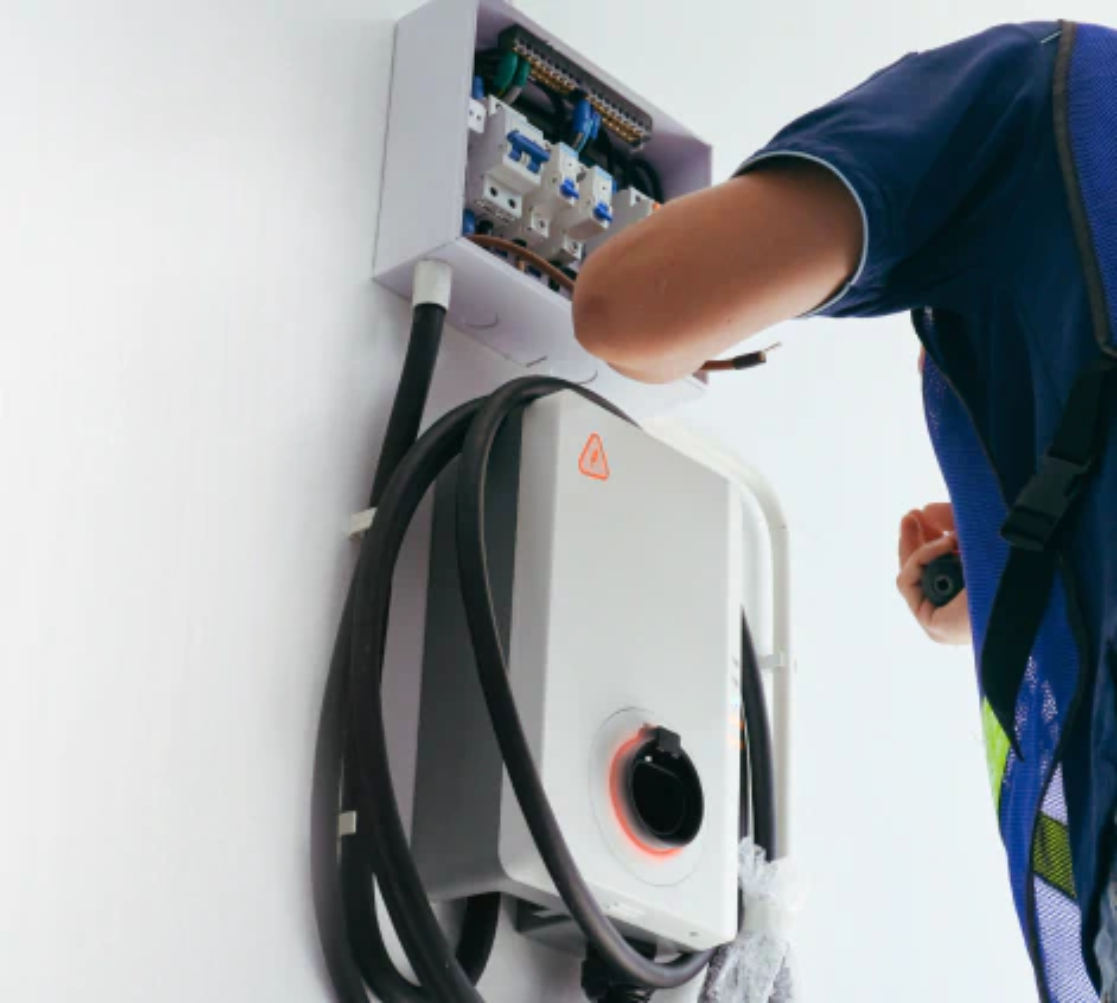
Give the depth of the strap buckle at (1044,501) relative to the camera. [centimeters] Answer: In camera coordinates, the strap buckle at (1044,501) has a depth of 122.9 centimeters.
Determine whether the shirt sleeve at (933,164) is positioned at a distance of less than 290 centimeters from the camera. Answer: Yes
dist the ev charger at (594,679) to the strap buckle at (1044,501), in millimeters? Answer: The distance from the ev charger at (594,679) to the strap buckle at (1044,501) is 504 millimeters.
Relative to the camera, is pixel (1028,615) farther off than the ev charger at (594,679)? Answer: No
